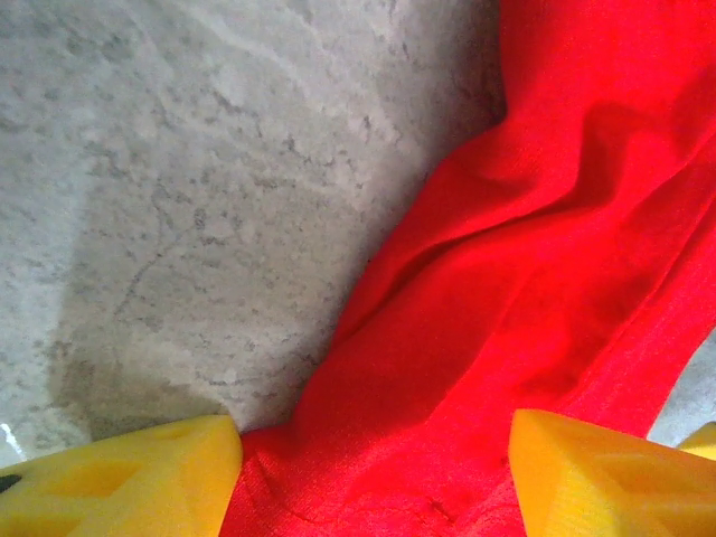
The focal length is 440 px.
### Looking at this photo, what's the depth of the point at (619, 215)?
~4.1 in.

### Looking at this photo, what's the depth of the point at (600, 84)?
~3.2 in.

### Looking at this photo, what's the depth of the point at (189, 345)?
~3.0 in.

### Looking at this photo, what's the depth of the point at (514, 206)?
~3.2 in.

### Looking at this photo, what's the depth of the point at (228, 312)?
~3.1 in.

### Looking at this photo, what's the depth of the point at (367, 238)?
~3.4 in.

